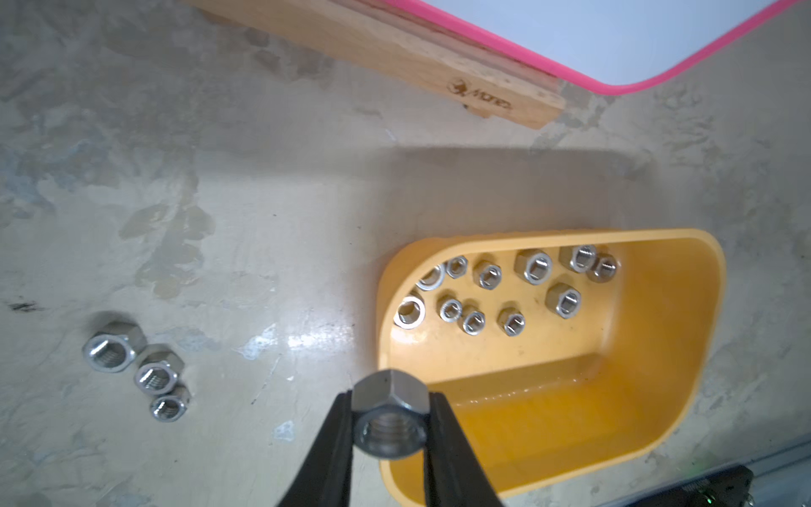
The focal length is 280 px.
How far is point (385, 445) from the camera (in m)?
0.085
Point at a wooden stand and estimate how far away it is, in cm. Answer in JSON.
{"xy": [373, 36], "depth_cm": 11.5}
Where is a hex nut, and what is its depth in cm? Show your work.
Location: (564, 300)
Endpoints: (548, 291), (578, 309)
Size in the image = √((578 - 548)² + (309 - 291)²) = 35 px
True size ≈ 2.9 cm
Depth = focal length × true size / size in the image = 280 × 2.9 / 35 = 23.2 cm
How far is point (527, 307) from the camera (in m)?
0.236
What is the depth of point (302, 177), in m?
0.175
